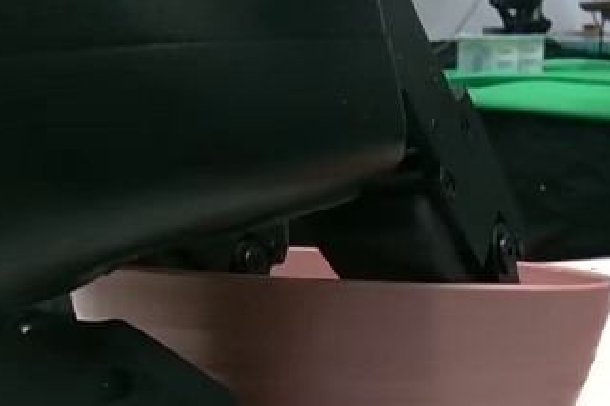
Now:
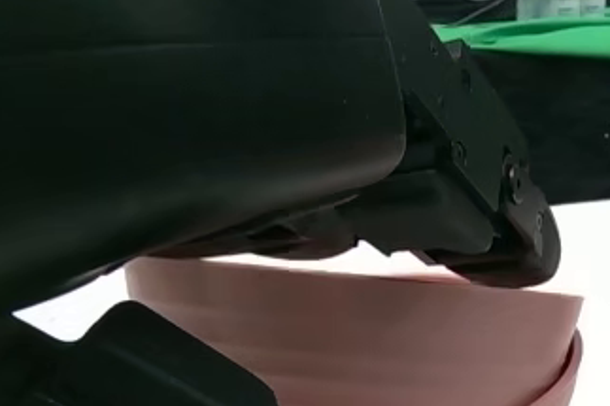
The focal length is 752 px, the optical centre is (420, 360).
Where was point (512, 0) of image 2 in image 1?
[454, 48]
